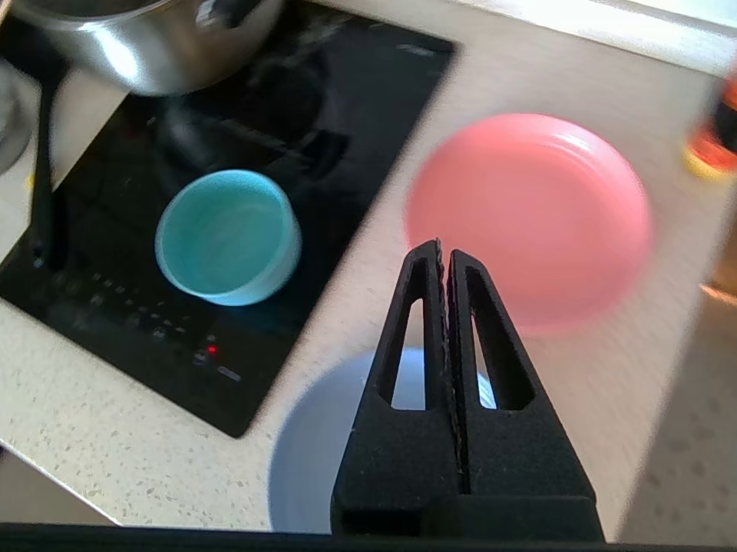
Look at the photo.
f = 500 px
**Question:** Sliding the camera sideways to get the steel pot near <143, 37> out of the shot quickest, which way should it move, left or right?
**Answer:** right

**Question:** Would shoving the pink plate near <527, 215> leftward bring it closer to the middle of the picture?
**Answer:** yes

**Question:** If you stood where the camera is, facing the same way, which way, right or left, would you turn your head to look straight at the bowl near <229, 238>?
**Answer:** left

